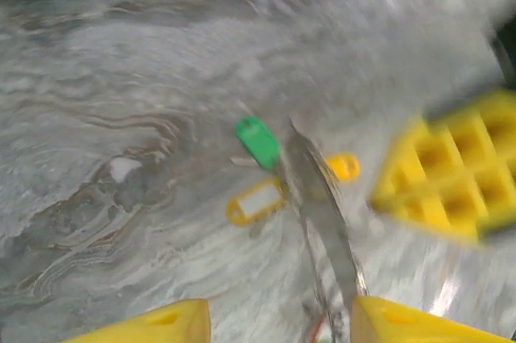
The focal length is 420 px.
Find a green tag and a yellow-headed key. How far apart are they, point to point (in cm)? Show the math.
Green tag: pixel (259, 143), depth ≈ 32.4 cm
Yellow-headed key: pixel (255, 202), depth ≈ 30.7 cm
Gap across the image ≈ 4.5 cm
Depth gap = 32.4 - 30.7 = 1.7 cm
Distance = √(gap across the image² + depth gap²) = √(4.5² + 1.7²) = 4.8 cm
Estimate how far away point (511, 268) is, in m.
0.317
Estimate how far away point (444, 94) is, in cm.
37.5
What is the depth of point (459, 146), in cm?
14.5
